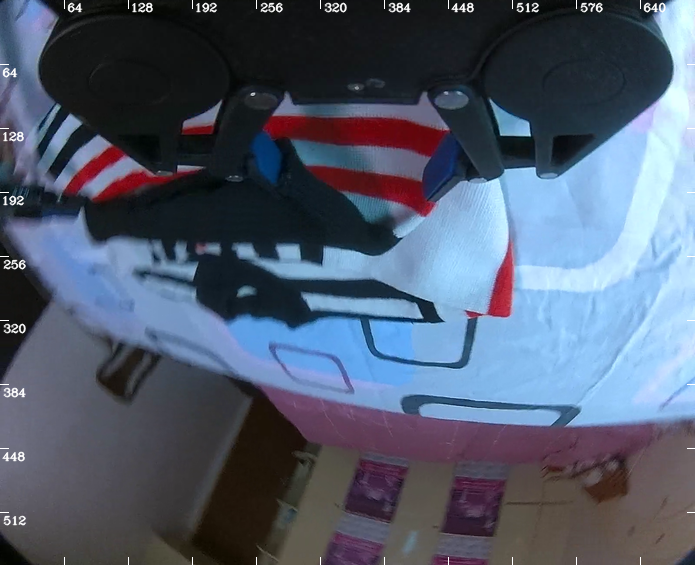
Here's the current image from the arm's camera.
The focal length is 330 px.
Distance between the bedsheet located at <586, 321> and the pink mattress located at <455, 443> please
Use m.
1.31
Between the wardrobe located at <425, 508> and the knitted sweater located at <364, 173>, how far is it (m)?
2.42
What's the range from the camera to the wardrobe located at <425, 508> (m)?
1.78
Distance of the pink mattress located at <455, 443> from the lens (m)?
1.26
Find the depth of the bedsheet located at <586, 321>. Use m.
0.21
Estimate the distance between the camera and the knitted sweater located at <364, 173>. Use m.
0.17
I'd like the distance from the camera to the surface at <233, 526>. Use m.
2.20
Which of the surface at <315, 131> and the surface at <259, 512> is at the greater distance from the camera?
surface at <259, 512>
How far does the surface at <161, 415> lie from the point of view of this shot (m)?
2.22
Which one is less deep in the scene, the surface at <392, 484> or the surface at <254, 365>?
surface at <254, 365>
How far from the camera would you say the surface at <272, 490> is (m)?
2.46
